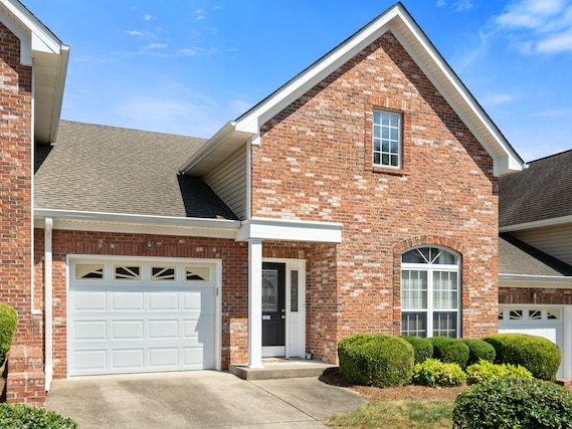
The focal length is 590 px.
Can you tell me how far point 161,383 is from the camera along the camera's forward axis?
11526 millimetres

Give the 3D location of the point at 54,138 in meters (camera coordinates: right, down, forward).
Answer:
(-5.92, -1.96, 15.12)

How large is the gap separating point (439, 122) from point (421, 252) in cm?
341

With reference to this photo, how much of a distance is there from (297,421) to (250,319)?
139 inches

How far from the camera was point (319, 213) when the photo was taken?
44.3 feet

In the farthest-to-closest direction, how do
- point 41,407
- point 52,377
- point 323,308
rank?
point 323,308 > point 52,377 > point 41,407

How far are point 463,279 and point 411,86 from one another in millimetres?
5081

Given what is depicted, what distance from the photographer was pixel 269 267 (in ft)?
47.6

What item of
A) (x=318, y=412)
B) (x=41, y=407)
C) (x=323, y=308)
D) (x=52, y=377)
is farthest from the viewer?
(x=323, y=308)

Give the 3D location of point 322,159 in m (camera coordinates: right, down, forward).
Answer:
(0.84, -1.28, 13.67)

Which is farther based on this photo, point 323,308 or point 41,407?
point 323,308

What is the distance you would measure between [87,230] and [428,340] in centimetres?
786

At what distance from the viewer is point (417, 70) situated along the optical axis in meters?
15.0

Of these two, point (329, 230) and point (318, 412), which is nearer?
point (318, 412)

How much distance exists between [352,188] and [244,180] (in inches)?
101

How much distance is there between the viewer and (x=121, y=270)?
41.8 ft

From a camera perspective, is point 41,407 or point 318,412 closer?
point 41,407

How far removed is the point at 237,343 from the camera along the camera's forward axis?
43.8ft

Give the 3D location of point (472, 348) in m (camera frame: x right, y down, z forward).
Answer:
(4.33, 3.10, 13.65)

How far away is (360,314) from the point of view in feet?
45.0

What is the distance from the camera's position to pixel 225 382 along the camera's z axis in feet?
38.9

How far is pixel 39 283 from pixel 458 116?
1090cm

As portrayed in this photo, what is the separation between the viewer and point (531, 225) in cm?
1977
